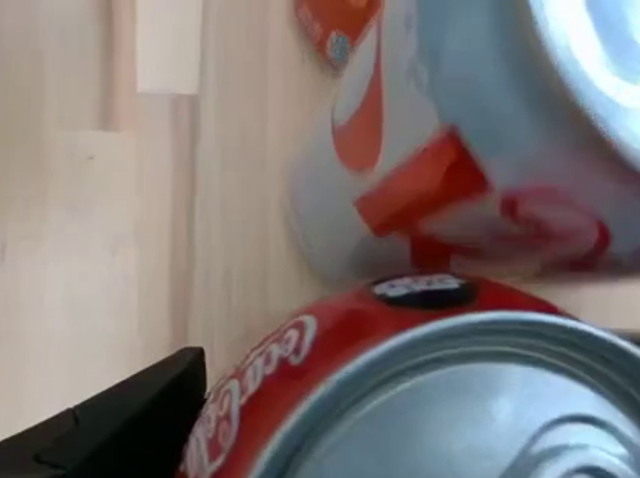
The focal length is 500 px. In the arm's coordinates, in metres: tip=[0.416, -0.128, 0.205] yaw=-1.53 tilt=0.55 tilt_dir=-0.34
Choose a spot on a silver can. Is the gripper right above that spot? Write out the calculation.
Silver can: at (525, 169)
Going straight down, the gripper lands at: (265, 356)
Offset right in the image ≈ 0.004 m
Offset up in the image ≈ 0.026 m
Image right, in the arm's axes = (cos(yaw), sin(yaw)) = (cos(-1.53), sin(-1.53)) = (0.041, -0.999)
Image up, in the arm's axes = (-sin(yaw), cos(yaw)) = (0.999, 0.041)
Move = offset right · image right + offset up · image up = 0.004 · (0.041, -0.999) + 0.026 · (0.999, 0.041) = (0.026, -0.003) m
New position = tip + move = (0.416, -0.128) + (0.026, -0.003) = (0.442, -0.131) m
Length of the move = √(0.026² + (-0.003)²) = 0.026 m
Lined up (within 0.02 m)? 0.026 ≥ 0.02, so no
